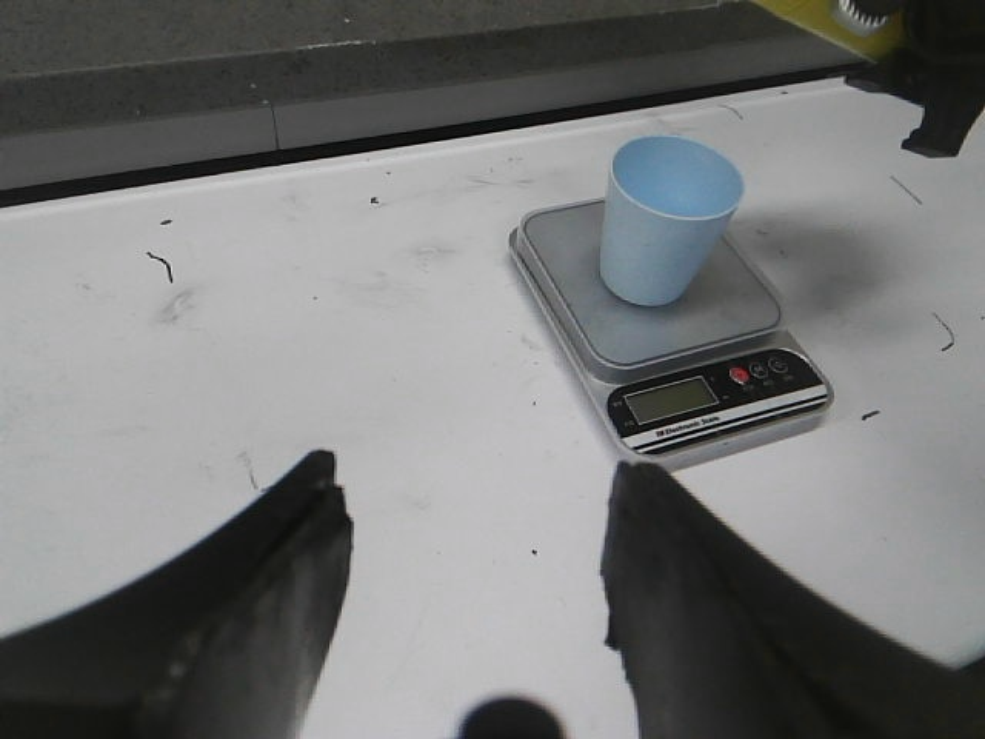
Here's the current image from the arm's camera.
what move in the camera's directions, left/right, up/down and forward/back, gets the cup near 674,191 to where the scale near 699,377 is?
1) right by 15 millimeters / up by 113 millimeters / back by 1 millimeter
2) right by 15 millimeters / down by 113 millimeters / back by 1 millimeter
2) right by 15 millimeters / down by 113 millimeters / back by 1 millimeter
Is the measured width of the cup below 50 millimeters?
1) No
2) Yes
1) No
